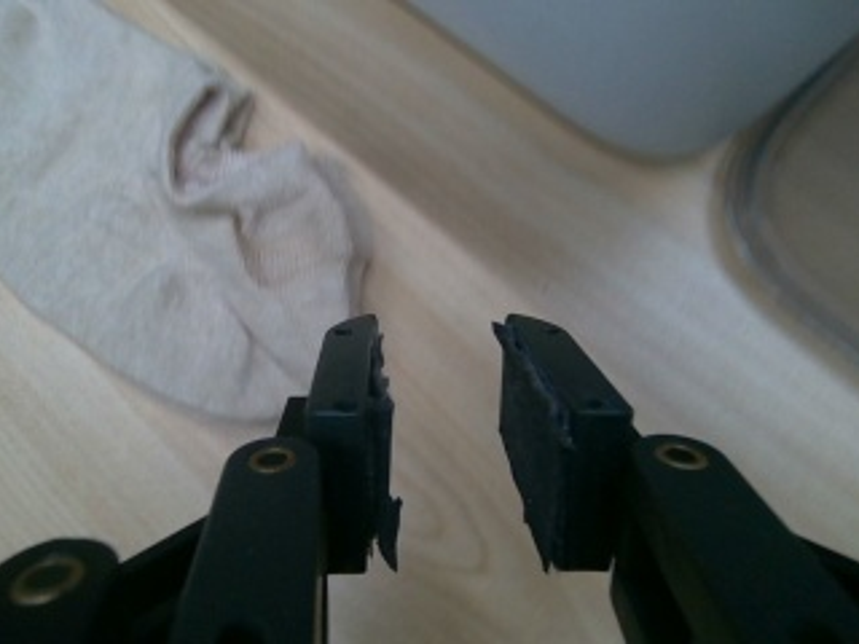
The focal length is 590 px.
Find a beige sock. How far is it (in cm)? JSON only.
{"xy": [55, 127], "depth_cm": 17.9}
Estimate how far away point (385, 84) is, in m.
0.172
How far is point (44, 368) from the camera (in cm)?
16.6
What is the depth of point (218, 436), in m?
0.158
